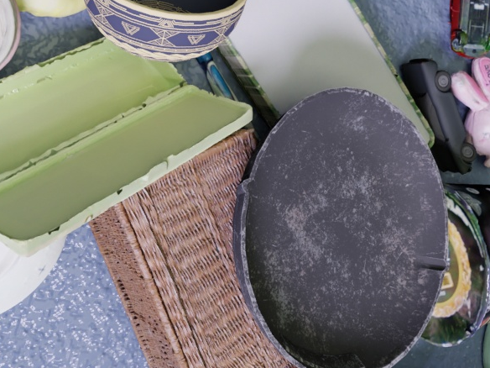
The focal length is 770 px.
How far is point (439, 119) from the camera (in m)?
0.676
